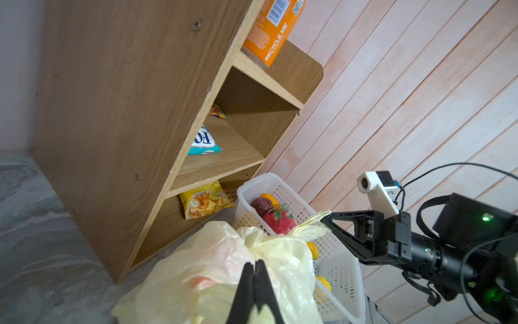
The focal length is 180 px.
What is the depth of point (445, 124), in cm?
48.1
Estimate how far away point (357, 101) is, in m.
0.56
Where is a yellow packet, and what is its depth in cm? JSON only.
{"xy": [205, 199], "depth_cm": 42.5}
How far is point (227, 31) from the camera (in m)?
0.13
